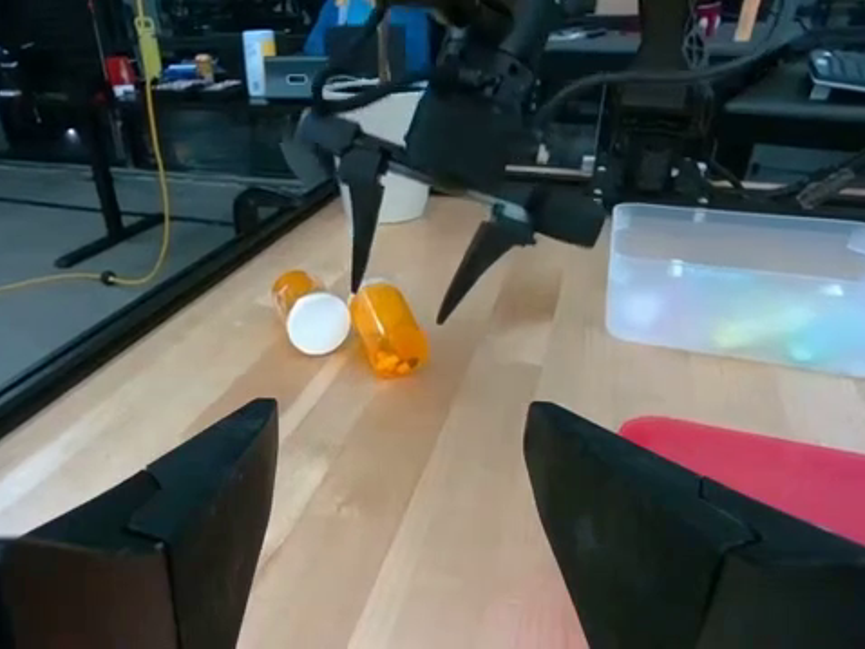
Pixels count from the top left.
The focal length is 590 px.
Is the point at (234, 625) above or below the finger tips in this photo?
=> below
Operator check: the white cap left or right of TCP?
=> left
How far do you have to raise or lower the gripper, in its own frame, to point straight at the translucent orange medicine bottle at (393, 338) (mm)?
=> 83 mm down
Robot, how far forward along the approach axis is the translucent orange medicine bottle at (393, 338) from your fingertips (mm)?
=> 267 mm
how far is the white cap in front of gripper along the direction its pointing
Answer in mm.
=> 289 mm
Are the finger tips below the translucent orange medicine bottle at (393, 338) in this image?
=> yes
